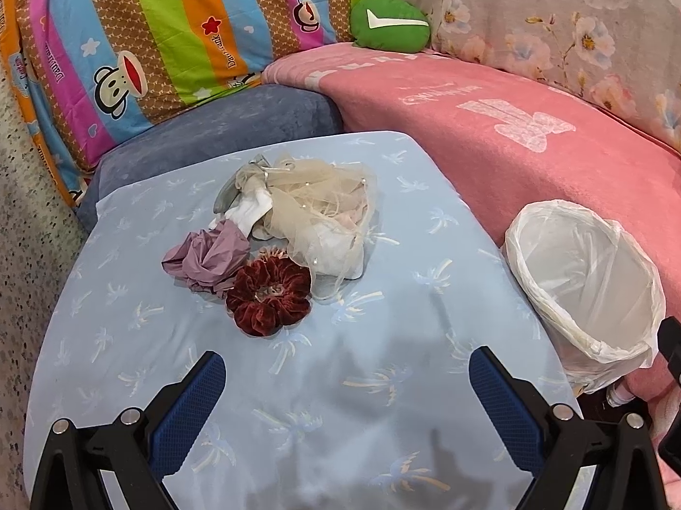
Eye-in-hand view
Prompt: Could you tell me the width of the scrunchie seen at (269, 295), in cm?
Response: 8.7 cm

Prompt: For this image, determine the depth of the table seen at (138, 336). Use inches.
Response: 10.8 in

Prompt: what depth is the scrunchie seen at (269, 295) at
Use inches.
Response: 11.3 in

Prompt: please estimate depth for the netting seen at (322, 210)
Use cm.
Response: 30.3 cm

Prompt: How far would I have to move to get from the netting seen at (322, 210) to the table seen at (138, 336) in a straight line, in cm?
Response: 25.7 cm

